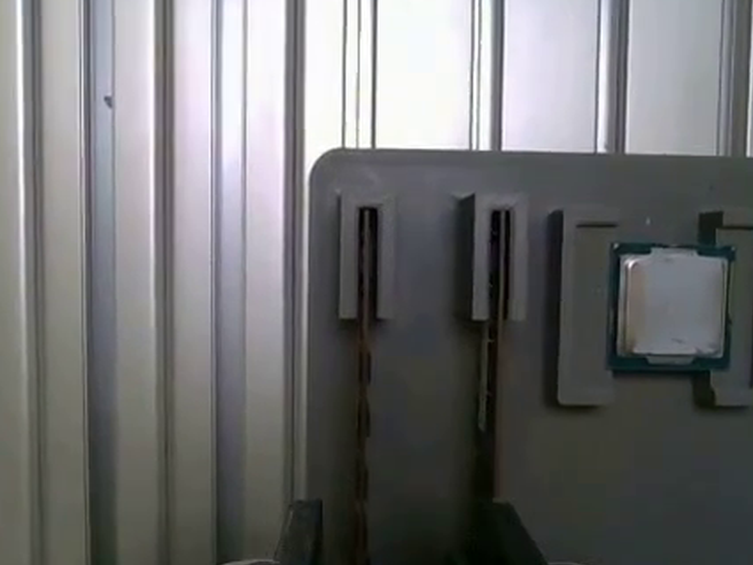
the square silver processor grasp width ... 3.2cm.
